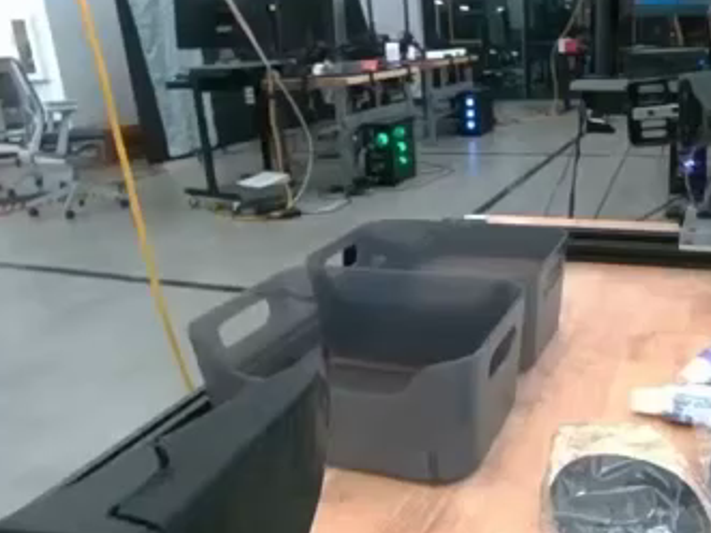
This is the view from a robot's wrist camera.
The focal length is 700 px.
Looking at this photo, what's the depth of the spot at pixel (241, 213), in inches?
164.6 inches
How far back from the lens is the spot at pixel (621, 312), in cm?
60.9 centimeters
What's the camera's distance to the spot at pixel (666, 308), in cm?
60.7 centimeters
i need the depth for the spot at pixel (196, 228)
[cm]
395.9 centimeters
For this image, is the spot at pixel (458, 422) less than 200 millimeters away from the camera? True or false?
false
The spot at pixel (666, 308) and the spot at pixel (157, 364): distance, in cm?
208.6 centimeters
